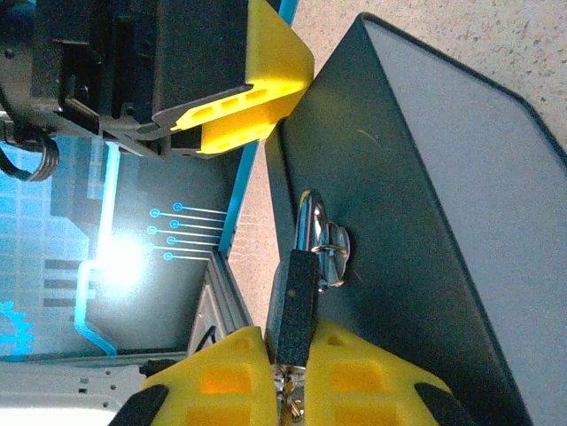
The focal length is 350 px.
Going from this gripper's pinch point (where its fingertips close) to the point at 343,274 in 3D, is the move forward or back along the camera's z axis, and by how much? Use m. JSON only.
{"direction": "forward", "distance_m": 0.026}

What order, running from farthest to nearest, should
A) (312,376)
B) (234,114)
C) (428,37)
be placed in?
(428,37), (234,114), (312,376)

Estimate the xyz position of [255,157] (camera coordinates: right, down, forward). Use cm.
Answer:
(-4.7, -9.6, 56.4)

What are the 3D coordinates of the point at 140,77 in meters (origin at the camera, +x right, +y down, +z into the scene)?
(-0.055, -0.053, 0.131)

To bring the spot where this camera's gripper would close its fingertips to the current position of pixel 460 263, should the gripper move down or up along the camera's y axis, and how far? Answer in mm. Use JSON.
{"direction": "up", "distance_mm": 24}

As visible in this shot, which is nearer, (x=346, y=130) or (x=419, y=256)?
(x=419, y=256)

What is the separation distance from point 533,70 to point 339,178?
145 millimetres

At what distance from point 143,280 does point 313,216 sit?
2.210 ft

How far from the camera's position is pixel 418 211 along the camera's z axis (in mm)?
94

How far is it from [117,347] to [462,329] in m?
0.828

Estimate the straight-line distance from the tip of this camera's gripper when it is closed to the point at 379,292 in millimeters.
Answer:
31

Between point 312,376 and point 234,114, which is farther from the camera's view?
point 234,114

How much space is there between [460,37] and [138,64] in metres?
0.212

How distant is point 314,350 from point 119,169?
604mm

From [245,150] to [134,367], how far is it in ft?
1.287

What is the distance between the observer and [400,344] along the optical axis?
93mm

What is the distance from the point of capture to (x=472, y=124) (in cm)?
12.9

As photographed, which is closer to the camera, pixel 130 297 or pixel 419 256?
pixel 419 256

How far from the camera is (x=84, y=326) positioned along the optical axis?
0.698 m

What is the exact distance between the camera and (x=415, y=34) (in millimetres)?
272

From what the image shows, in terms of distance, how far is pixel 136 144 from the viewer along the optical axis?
0.476 feet

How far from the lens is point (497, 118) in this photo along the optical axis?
0.485 ft

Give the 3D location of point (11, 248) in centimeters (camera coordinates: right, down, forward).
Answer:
(-46.3, 5.3, 58.2)

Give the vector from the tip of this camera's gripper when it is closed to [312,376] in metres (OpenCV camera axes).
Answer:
(0.004, -0.003, -0.025)

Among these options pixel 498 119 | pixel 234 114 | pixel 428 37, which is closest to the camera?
pixel 498 119

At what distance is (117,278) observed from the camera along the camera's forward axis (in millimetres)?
680

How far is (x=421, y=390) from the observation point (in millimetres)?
60
